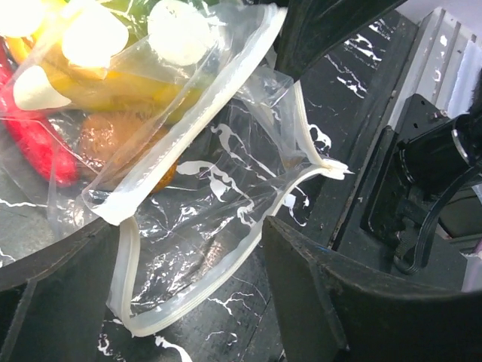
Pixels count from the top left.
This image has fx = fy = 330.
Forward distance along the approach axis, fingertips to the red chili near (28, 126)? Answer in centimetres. Still 7.5 centimetres.
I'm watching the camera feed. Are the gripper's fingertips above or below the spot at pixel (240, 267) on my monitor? The gripper's fingertips appear above the spot at pixel (240, 267) in the shot.
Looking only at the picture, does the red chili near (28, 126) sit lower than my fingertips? No.
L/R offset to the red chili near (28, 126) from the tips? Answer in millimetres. That's 101 millimetres left.
